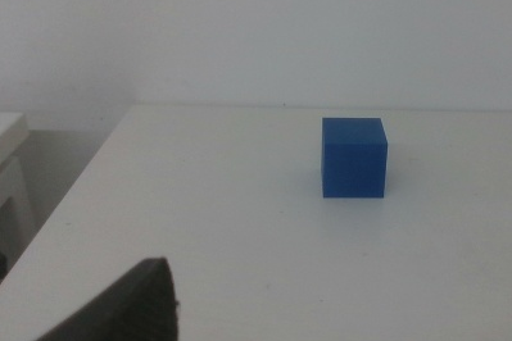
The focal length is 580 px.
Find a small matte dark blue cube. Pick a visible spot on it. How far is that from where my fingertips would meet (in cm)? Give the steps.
Where the fingertips would meet: pixel (357, 296), depth ≈ 11.9 cm
Small matte dark blue cube: pixel (354, 140), depth ≈ 47.2 cm
Ahead = object depth − fingertip depth = 47.2 − 11.9 = 35.3 cm
Right of the fingertips ≈ 1.0 cm
Down from the fingertips ≈ -3.5 cm
Distance = √(ahead² + right² + down²) = √(35.3² + 1.0² + (-3.5)²) = 35.5 cm
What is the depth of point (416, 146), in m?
0.579
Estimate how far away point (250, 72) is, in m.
0.632
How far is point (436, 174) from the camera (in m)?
0.530
